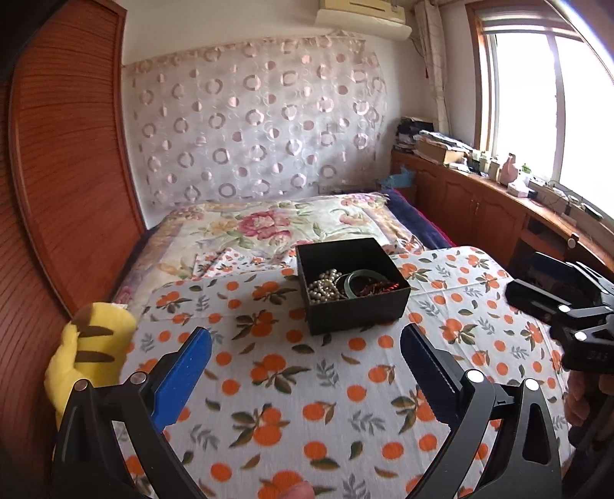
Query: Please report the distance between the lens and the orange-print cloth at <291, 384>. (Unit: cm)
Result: It's roughly 23.1 centimetres from the lens.
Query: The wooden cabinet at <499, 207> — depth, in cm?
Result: Maybe 103.7 centimetres.
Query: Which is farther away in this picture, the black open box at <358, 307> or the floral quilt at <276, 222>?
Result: I think the floral quilt.
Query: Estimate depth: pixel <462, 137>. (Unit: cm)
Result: Close to 153.7 centimetres.
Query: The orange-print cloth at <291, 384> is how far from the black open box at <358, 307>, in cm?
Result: That's roughly 11.6 centimetres.
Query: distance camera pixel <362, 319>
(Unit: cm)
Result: About 28.2 centimetres.
